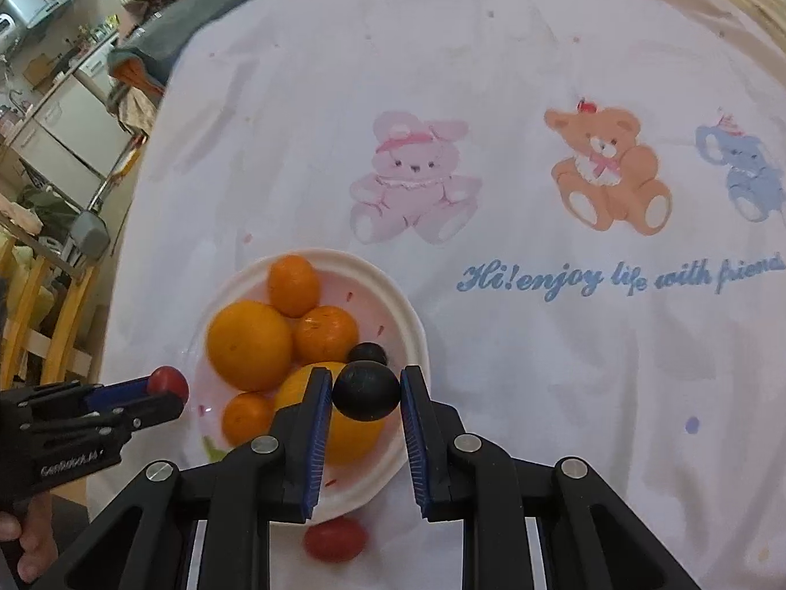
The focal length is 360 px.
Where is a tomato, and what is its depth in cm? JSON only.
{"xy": [340, 539], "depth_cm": 16.7}
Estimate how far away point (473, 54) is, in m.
0.325
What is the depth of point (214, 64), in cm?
39.2
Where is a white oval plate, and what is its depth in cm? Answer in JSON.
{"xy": [356, 285], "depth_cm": 24.9}
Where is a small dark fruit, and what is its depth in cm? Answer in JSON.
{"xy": [366, 392], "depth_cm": 11.2}
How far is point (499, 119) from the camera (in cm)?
27.5
